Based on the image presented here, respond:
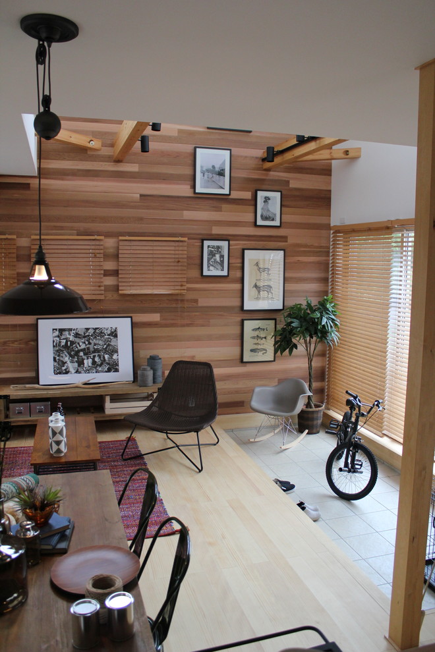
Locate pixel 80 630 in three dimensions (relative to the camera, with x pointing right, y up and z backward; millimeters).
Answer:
(-393, -877, -1549)

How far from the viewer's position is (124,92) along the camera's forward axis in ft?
8.86

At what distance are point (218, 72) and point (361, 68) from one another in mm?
610

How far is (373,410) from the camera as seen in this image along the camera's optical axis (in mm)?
5727

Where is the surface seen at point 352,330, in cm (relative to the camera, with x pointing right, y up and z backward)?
(152, -6, -608)

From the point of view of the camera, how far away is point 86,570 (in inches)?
76.0

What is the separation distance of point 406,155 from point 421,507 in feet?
11.9

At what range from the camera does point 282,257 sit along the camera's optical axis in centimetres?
636

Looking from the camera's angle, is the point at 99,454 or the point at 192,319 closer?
the point at 99,454

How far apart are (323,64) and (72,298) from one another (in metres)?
1.47

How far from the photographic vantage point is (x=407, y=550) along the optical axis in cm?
255

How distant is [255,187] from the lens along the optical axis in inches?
243

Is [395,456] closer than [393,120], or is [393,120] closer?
[393,120]

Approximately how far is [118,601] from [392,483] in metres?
3.84

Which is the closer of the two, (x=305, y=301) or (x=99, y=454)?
(x=99, y=454)

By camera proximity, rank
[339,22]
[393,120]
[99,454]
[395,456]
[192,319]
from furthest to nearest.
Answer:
1. [192,319]
2. [395,456]
3. [99,454]
4. [393,120]
5. [339,22]

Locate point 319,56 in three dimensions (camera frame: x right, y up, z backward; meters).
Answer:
(0.41, 1.08, -2.15)

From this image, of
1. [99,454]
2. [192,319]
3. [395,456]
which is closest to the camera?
[99,454]

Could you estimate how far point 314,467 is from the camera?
17.1 feet

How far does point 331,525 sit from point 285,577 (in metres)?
0.99

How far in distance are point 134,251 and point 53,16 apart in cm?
400

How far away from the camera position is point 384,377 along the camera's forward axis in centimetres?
548

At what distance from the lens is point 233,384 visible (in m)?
6.34
